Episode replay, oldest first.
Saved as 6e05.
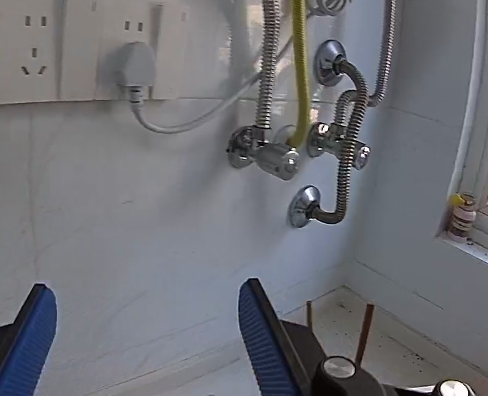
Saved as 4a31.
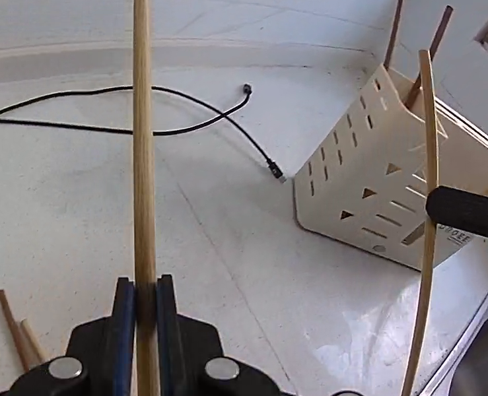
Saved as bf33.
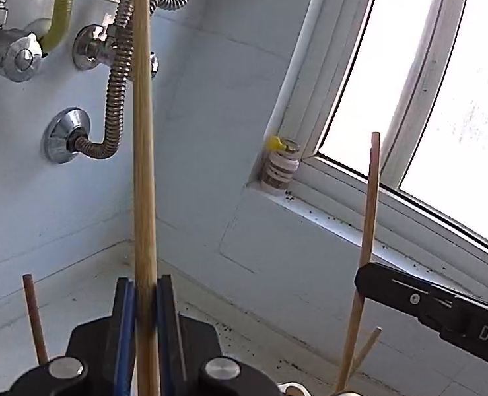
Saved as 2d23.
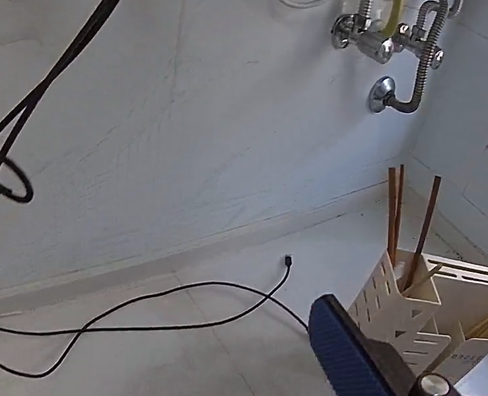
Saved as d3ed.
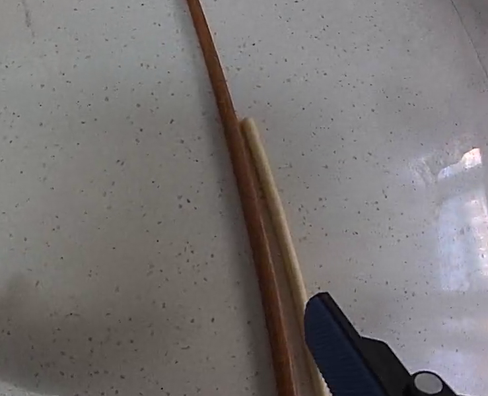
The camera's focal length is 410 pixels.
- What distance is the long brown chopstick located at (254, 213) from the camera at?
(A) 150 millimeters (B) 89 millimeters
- A
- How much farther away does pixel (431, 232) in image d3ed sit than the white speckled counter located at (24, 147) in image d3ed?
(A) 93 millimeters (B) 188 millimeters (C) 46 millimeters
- C
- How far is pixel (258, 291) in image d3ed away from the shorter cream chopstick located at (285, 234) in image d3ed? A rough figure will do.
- 23 millimeters.
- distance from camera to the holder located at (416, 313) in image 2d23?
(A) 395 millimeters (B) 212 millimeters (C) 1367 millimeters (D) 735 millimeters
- A
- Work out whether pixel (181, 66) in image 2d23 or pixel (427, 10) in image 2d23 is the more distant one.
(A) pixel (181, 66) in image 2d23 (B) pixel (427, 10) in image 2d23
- B
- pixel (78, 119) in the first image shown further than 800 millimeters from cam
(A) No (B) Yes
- A
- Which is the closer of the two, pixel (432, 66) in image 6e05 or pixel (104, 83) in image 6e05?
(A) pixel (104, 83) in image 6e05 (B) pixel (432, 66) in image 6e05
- A
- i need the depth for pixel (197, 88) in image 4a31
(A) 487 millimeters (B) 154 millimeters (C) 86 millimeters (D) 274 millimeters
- A
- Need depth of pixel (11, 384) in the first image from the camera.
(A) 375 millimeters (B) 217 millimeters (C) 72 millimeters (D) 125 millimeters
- C
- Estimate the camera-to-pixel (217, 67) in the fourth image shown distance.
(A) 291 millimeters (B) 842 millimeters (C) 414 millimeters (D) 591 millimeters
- C
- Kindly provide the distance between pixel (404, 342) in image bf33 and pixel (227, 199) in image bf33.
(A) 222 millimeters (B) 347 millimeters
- B
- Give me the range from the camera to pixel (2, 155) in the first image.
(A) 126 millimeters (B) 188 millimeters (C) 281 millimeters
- C
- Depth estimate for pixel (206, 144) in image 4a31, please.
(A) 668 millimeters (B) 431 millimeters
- B
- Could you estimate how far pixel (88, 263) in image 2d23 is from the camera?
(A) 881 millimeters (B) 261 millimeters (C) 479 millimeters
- C
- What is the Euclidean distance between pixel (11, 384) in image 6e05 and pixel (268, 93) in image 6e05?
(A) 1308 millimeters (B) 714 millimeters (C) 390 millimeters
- C
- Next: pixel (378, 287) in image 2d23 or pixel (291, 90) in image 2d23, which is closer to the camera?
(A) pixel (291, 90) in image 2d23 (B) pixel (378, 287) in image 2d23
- B
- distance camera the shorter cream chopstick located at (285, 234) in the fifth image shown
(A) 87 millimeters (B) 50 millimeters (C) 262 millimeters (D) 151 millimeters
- D
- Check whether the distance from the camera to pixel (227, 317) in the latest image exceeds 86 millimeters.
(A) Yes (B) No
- A
